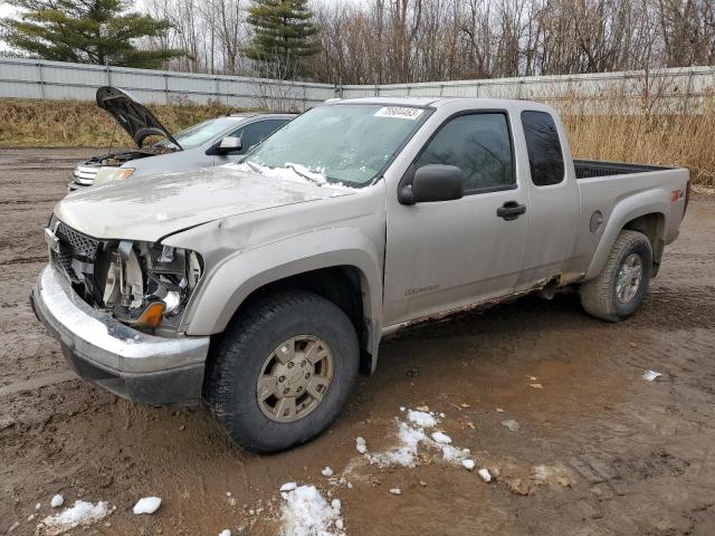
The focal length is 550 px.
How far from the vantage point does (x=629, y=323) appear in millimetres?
5082

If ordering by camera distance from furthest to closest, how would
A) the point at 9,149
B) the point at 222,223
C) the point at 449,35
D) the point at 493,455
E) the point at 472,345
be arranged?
1. the point at 449,35
2. the point at 9,149
3. the point at 472,345
4. the point at 493,455
5. the point at 222,223

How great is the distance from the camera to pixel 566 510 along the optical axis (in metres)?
2.63

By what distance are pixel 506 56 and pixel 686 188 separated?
26.8 meters

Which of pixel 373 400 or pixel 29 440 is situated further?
pixel 373 400

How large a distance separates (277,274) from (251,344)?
1.18 ft

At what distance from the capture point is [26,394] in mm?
3459

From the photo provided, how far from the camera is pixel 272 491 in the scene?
2.68 m

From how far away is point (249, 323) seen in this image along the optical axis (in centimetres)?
269

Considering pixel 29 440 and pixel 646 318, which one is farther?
pixel 646 318

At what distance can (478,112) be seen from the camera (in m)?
3.77

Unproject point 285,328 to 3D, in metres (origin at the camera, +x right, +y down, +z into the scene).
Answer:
(-0.36, 0.30, 2.75)

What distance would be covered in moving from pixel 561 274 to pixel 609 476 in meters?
1.88

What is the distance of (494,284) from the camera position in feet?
12.7

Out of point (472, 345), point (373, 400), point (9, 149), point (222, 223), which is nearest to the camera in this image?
point (222, 223)

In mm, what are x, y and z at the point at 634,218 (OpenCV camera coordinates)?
(2405, -432, 4820)

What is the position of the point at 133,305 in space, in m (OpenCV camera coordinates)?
(-1.05, 0.18, 2.60)

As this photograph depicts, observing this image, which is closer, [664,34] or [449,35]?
[664,34]

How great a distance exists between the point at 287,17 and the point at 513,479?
37751 millimetres

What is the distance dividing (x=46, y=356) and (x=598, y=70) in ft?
80.3

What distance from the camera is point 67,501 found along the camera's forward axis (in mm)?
2572

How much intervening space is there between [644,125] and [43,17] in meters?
30.1

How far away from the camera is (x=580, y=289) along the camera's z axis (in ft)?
16.3
